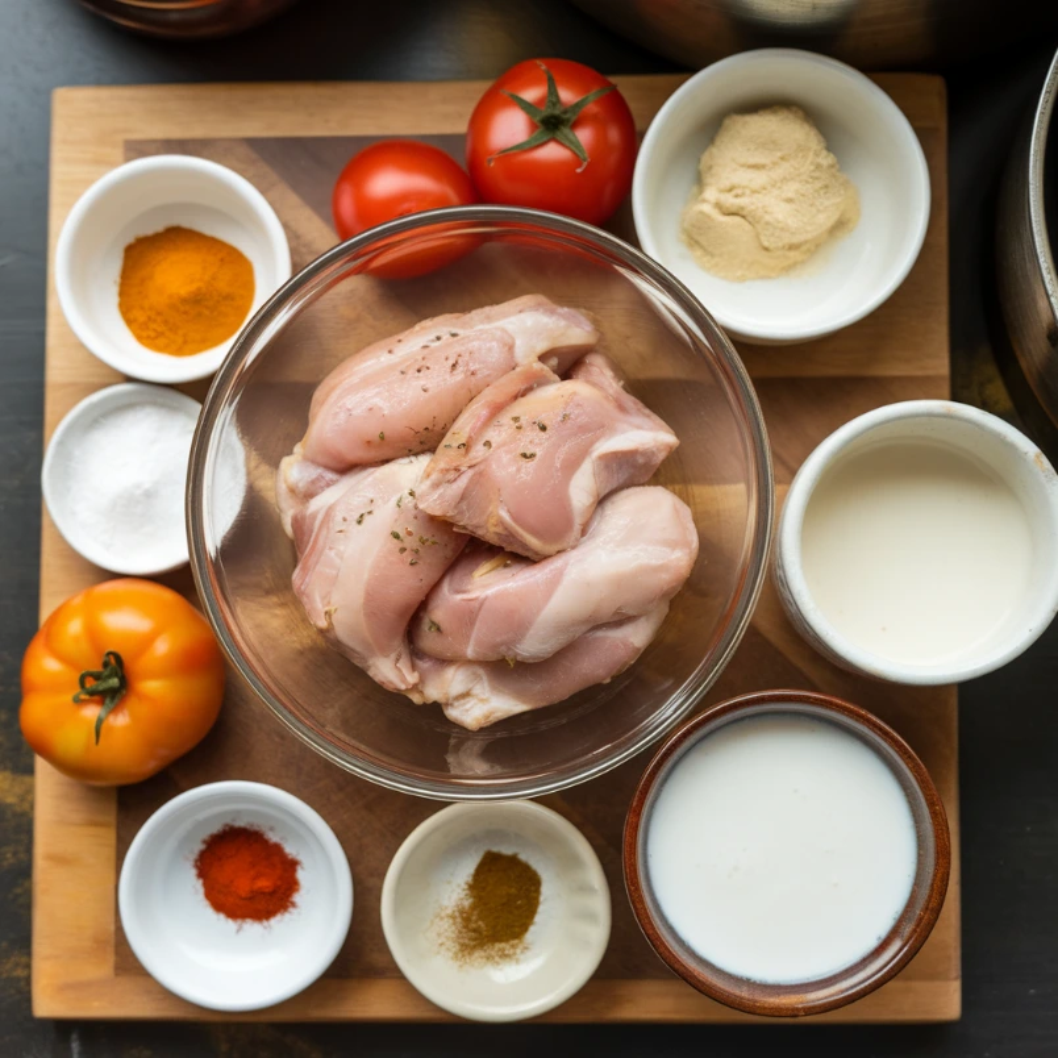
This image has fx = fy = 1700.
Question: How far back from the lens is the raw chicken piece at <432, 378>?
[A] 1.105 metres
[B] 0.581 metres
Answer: B

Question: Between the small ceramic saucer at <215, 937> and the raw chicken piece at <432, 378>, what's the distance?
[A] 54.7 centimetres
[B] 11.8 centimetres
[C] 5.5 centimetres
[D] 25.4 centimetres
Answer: D

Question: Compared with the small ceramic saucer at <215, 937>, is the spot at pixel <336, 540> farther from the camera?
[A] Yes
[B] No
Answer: B

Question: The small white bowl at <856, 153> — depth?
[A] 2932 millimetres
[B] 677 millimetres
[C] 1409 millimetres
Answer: B

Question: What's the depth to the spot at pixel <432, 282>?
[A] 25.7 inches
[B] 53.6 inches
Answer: A

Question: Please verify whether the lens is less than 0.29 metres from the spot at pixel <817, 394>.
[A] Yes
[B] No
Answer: B

